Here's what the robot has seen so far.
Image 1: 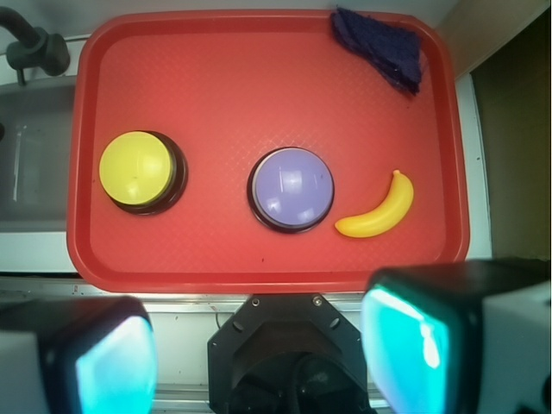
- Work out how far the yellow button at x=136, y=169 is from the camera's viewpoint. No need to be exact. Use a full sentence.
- From the viewpoint of this photo, the yellow button at x=136, y=169 is 26 centimetres away.
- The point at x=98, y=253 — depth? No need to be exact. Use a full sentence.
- In this image, the depth of the point at x=98, y=253 is roughly 29 centimetres.
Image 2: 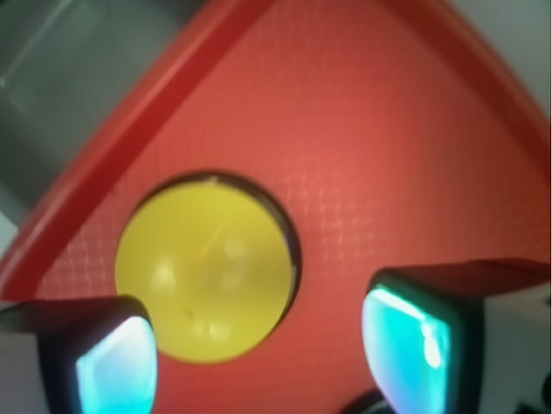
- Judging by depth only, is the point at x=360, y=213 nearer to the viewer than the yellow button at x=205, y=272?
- No
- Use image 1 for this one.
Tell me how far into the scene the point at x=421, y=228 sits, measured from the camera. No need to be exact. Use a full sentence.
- The distance from the camera to the point at x=421, y=228 comes out to 29 centimetres.
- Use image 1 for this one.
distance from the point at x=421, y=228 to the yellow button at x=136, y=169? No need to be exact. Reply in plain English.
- Straight-line distance, the point at x=421, y=228 to the yellow button at x=136, y=169: 29 centimetres.
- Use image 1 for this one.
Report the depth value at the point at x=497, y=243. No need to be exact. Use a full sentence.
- The depth of the point at x=497, y=243 is 29 centimetres.
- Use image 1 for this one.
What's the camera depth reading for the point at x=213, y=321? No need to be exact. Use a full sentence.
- The point at x=213, y=321 has a depth from the camera of 28 centimetres.
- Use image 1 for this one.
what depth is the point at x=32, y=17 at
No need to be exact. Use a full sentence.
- The point at x=32, y=17 appears at a camera distance of 29 centimetres.
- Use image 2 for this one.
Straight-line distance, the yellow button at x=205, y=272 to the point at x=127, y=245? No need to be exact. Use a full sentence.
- A straight line from the yellow button at x=205, y=272 to the point at x=127, y=245 would be 3 centimetres long.
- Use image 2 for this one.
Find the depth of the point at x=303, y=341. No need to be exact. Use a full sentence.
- Measured from the camera, the point at x=303, y=341 is 15 centimetres away.
